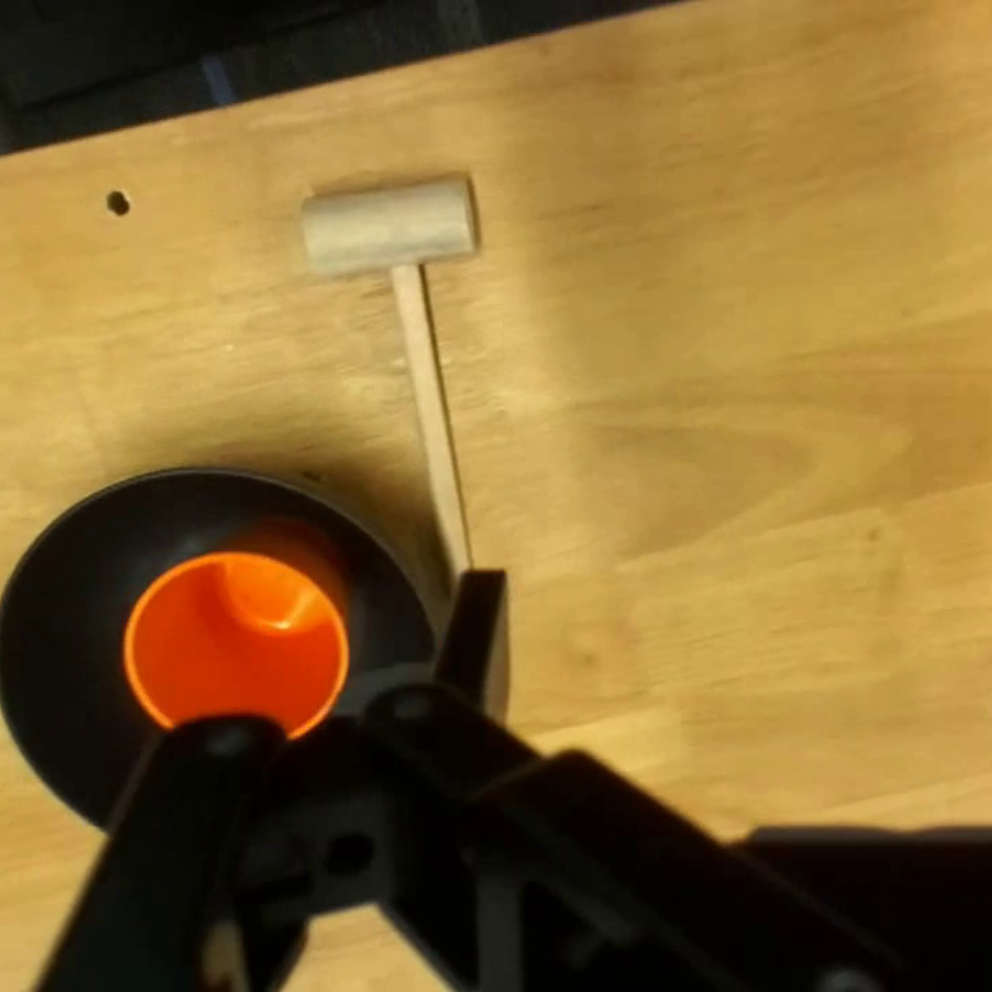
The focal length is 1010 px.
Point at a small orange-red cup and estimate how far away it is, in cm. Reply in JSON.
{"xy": [234, 645], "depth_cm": 43.6}
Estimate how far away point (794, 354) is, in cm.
44.5
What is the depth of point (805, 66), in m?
0.410
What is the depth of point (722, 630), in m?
0.480
